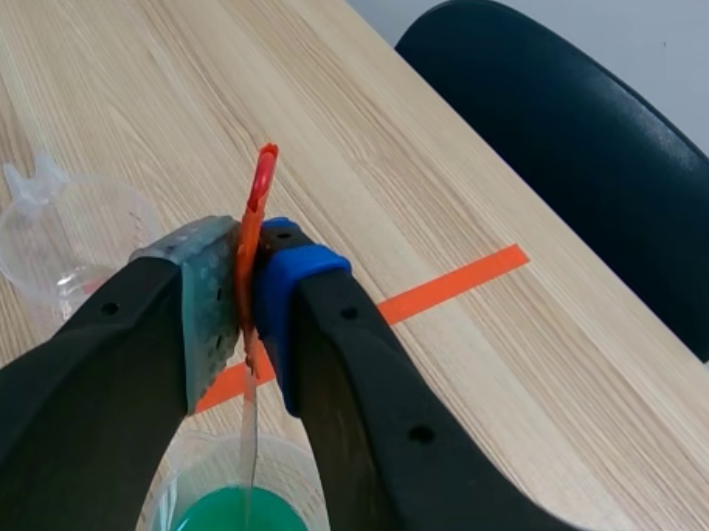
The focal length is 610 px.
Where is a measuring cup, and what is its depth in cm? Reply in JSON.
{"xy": [69, 230], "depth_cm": 42.1}
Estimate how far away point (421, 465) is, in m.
0.060
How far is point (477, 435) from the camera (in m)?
0.400
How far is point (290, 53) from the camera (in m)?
0.638
